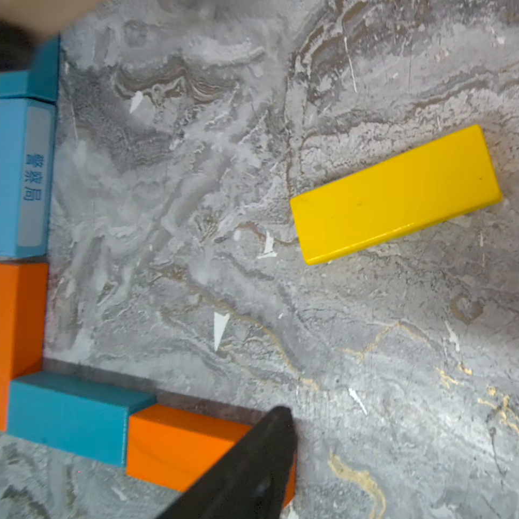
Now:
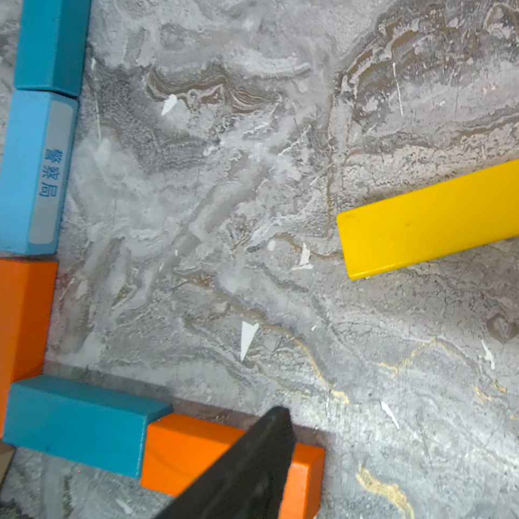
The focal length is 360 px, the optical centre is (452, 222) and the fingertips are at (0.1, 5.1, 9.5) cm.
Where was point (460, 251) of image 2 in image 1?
[418, 229]
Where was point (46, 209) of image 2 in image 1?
[32, 212]
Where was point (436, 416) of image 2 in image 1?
[402, 401]
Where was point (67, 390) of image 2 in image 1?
[61, 385]
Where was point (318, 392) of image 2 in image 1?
[288, 380]
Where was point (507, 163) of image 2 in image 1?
[458, 132]
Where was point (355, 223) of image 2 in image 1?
[307, 206]
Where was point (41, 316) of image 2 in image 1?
[36, 315]
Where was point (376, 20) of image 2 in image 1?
out of view
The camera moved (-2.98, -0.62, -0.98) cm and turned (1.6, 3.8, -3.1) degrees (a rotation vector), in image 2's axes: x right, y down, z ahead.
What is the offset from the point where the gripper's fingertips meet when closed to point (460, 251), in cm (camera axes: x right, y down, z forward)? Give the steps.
Same point in image 1: (418, 229)
Lens distortion: small
Without the rotation = (418, 229) rotated by (-1.6, -3.8, 3.1) degrees = (393, 237)
Disparity in x = 393 - 460 = -67 px
Pixels from centre = 393 - 452 = -59 px
Depth = (focal length * move right - pixels from centre * move ahead) / disparity = (360 * (-2.98) - (-59) * (-0.98)) / (-67) = (-1072.8 - 57.82) / (-67) = -1130.62 / (-67) = 16.9 cm
Right of the camera = (x - centre x) * depth / focal length = (460 - 452) * 16.9 / 360 = 0.4 cm
Down from the camera = (y - centre y) * depth / focal length = (251 - 222) * 16.9 / 360 = 1.4 cm
From the fingertips = (right, down, depth) - fingertips = (0.4, 1.4, 16.9) - (0.1, 5.1, 9.5) = (0.3, -3.7, 7.4) cm
Is that point where the fingertips would close? no
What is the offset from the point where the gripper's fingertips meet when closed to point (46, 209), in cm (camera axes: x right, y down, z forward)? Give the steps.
Same point in image 1: (32, 212)
Lens distortion: small
Without the rotation = (32, 212) rotated by (-1.6, -3.8, 3.1) degrees = (-28, 196)
Disparity in x = -28 - 46 = -74 px
Pixels from centre = -28 - 452 = -480 px
Depth = (focal length * move right - pixels from centre * move ahead) / disparity = (360 * (-2.98) - (-480) * (-0.98)) / (-74) = (-1072.8 - 470.4) / (-74) = -1543.2 / (-74) = 20.9 cm
Right of the camera = (x - centre x) * depth / focal length = (46 - 452) * 20.9 / 360 = -23.6 cm
Down from the camera = (y - centre y) * depth / focal length = (209 - 222) * 20.9 / 360 = -0.8 cm
From the fingertips = (right, down, depth) - fingertips = (-23.6, -0.8, 20.9) - (0.1, 5.1, 9.5) = (-23.7, -5.9, 11.4) cm
Is that point where the fingertips would close? no
